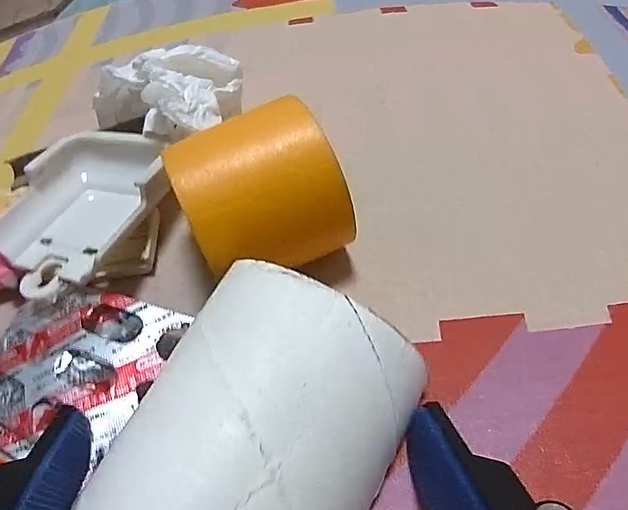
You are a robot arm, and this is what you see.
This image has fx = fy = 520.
Can you see whether the mat at (469, 160) or the roll at (235, 486) is farther from the camera? the mat
Report the depth value at point (108, 156). 18.3 cm
Under 26 cm from the camera, point (304, 219)? yes
Let me know the depth of point (298, 228). 13.0 cm
Work out how far point (613, 103) is from the camera's viewpoint. 18.8 cm
For point (139, 123) and point (509, 381), whose distance to the camera is larger? point (139, 123)
dist the mat at (469, 160) to point (298, 228)? 8.2 cm
For this image, determine the depth of point (586, 352). 12.7 cm
